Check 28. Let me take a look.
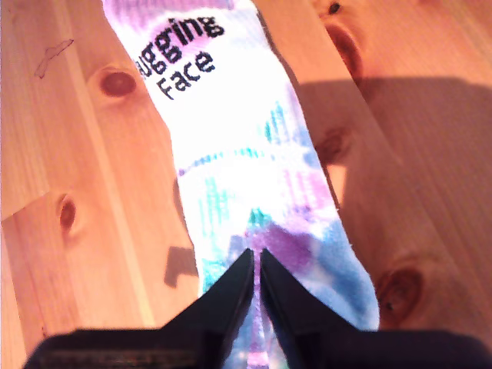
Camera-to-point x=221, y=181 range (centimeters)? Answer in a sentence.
From the lens, point x=221, y=181 is about 16.6 cm away.
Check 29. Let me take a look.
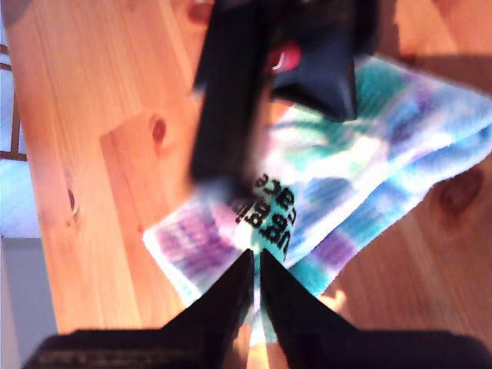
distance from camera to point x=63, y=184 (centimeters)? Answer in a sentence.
By my estimate, point x=63, y=184 is 28.7 cm from the camera.
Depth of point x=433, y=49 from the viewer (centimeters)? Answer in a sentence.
The distance from the camera to point x=433, y=49 is 17.3 cm.
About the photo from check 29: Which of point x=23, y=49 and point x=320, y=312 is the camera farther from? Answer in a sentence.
Checking point x=23, y=49 against point x=320, y=312, the farther from the camera turns out to be point x=23, y=49.
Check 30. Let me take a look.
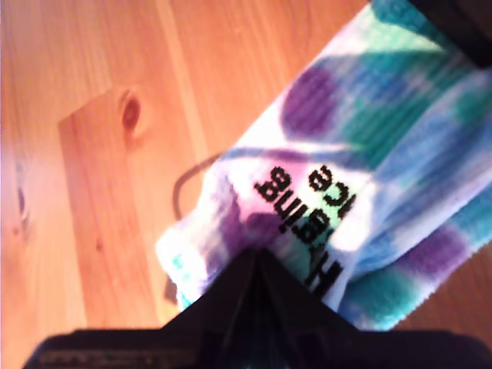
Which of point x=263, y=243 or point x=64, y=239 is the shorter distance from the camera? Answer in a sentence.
For point x=263, y=243 versus point x=64, y=239, closer to the camera is point x=263, y=243.
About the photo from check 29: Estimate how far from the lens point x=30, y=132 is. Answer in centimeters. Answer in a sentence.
The distance from the camera to point x=30, y=132 is 31.1 cm.
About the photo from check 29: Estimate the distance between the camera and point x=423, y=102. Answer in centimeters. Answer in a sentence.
Seen from the camera, point x=423, y=102 lies at a depth of 16.1 cm.
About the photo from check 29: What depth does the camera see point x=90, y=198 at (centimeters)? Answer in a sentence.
The distance from the camera to point x=90, y=198 comes out to 27.3 cm.
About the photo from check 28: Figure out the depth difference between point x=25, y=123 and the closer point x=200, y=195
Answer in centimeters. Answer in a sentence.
The depth gap between point x=200, y=195 and the farther point x=25, y=123 is 6.7 cm.
